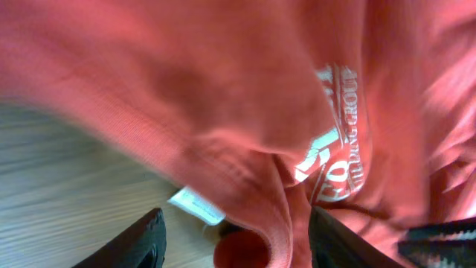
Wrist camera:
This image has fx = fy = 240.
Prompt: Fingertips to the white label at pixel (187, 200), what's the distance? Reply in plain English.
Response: Measured at the fingertips, my distance to the white label at pixel (187, 200) is 4.7 centimeters.

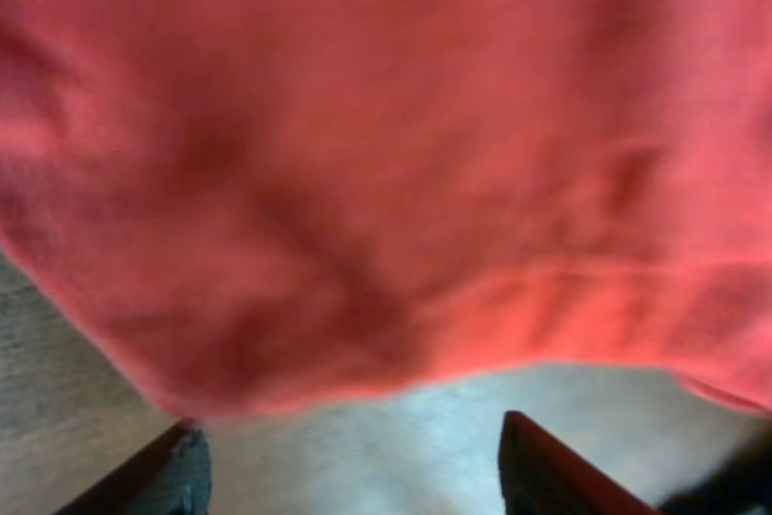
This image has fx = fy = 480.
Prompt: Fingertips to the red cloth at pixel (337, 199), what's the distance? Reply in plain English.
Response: Measured at the fingertips, my distance to the red cloth at pixel (337, 199) is 4.9 centimeters.

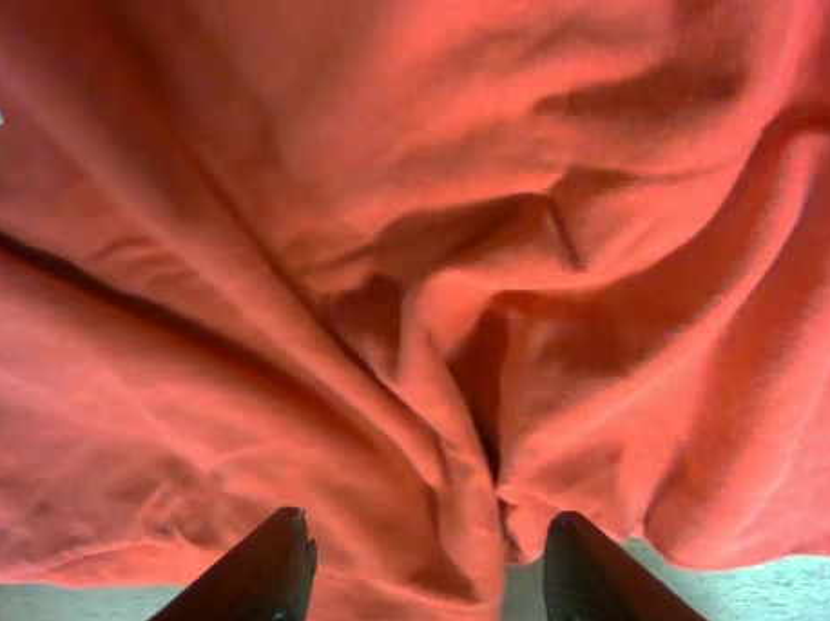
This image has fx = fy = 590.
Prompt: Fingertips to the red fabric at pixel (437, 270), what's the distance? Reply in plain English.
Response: Measured at the fingertips, my distance to the red fabric at pixel (437, 270) is 8.0 centimeters.

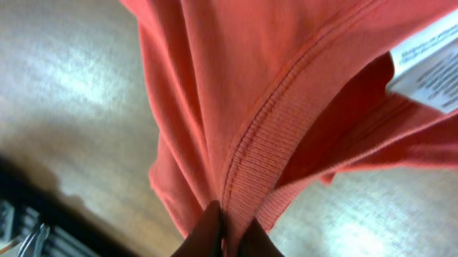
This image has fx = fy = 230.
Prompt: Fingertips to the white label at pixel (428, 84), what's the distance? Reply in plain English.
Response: Measured at the fingertips, my distance to the white label at pixel (428, 84) is 10.4 centimeters.

